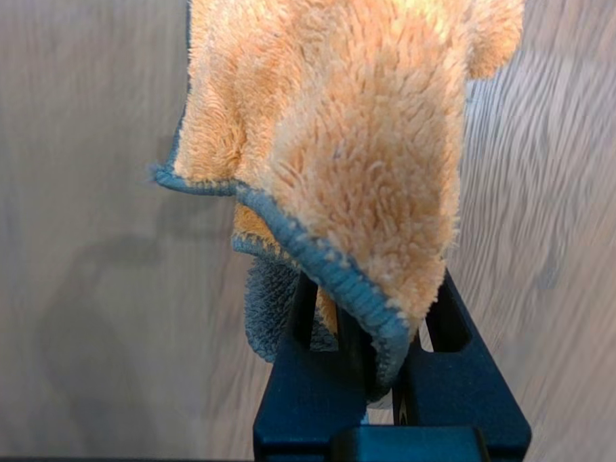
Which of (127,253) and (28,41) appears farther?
(127,253)

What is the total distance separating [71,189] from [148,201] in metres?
0.045

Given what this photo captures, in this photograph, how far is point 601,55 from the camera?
23.6 centimetres

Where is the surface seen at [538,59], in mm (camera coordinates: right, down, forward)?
(129, -96, 235)

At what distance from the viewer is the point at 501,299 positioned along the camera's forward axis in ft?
0.991

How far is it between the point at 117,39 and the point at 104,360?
0.222 metres

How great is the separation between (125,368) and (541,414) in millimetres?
338

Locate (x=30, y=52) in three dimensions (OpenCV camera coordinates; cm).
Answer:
(-14.7, -9.5, 23.8)

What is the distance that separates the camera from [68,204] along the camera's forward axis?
274 mm

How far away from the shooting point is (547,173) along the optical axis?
0.264m

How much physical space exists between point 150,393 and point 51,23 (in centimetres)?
25.7

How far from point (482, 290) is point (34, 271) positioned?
0.993 ft

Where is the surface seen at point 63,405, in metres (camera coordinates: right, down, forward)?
(-0.187, 0.134, 0.341)

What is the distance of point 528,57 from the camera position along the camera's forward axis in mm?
235

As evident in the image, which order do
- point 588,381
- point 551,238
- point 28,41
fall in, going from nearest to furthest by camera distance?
point 28,41 → point 551,238 → point 588,381

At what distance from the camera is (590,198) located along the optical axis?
0.895 feet

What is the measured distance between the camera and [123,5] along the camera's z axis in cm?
22.8

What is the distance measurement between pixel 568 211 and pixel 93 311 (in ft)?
1.079

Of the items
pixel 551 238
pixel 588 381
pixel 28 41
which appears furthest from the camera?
pixel 588 381

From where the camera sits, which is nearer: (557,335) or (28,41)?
(28,41)

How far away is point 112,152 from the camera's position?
0.853 ft

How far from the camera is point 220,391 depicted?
0.339 metres

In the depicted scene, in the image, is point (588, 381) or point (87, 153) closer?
point (87, 153)
